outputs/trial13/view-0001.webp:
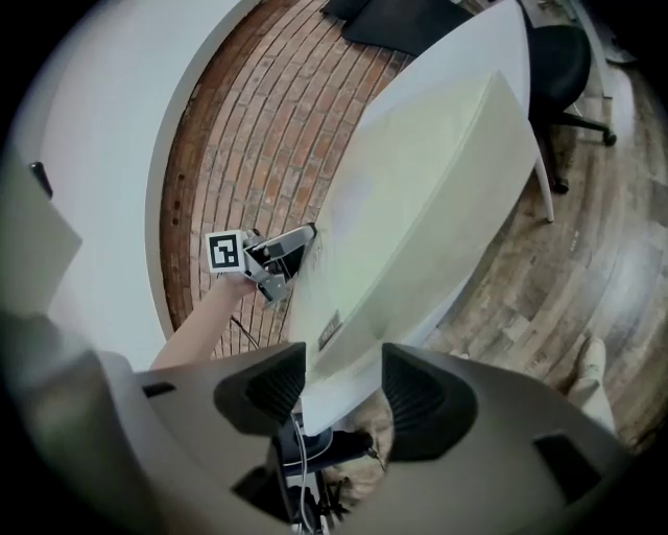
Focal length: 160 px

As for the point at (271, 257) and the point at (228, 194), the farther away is the point at (228, 194).
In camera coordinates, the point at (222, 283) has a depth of 0.242 metres.
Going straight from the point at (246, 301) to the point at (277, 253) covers 0.647 metres.
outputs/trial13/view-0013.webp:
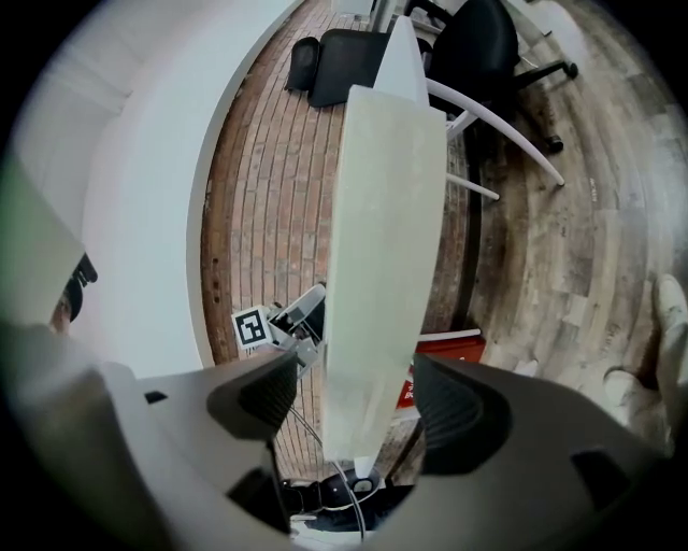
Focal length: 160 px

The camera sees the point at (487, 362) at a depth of 0.736 metres.
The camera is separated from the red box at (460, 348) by 0.762 metres.
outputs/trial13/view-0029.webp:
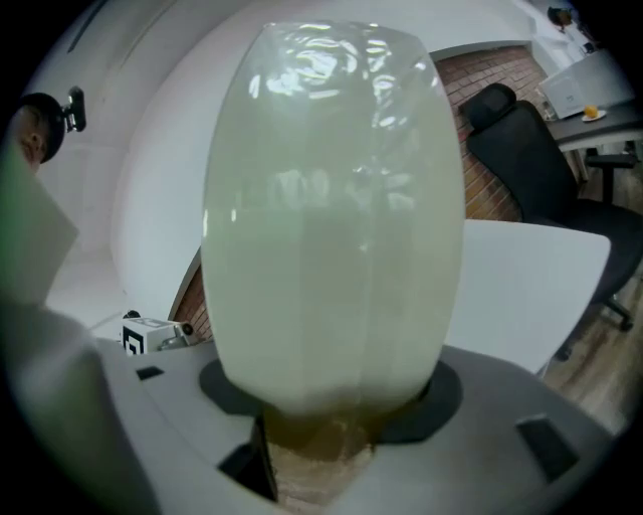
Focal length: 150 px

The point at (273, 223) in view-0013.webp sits 0.654 metres from the camera.
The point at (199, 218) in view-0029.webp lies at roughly 0.605 metres from the camera.
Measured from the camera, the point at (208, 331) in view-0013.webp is 0.685 metres away.
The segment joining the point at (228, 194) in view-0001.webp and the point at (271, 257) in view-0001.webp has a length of 0.502 metres.
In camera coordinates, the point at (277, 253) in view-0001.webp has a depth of 0.234 metres.
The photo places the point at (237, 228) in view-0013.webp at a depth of 0.639 metres.
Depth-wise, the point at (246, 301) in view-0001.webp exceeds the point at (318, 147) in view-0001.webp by 0.225 metres.
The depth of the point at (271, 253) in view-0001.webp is 0.233 metres.
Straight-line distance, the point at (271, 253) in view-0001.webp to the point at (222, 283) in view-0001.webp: 0.114 metres.
